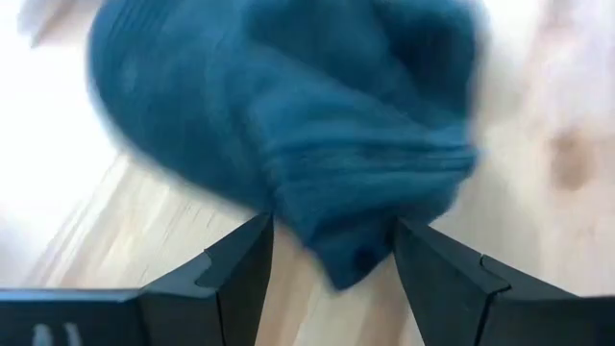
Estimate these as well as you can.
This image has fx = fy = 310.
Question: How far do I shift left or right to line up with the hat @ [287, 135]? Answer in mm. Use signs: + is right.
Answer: -19

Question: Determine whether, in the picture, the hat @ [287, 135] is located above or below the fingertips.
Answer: above

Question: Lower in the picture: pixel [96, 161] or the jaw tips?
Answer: the jaw tips

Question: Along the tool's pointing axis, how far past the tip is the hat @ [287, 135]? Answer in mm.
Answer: 21

